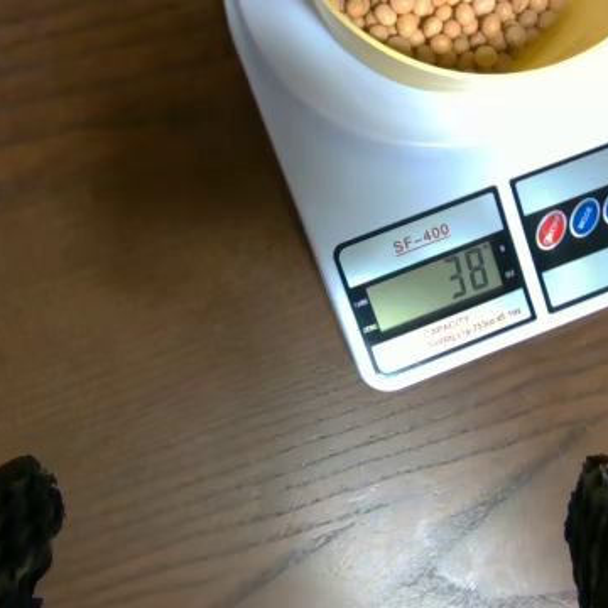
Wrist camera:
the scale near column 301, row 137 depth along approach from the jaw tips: 14.0 centimeters
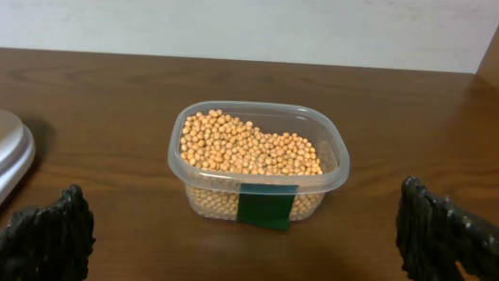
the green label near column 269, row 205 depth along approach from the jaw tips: 13.7 centimeters
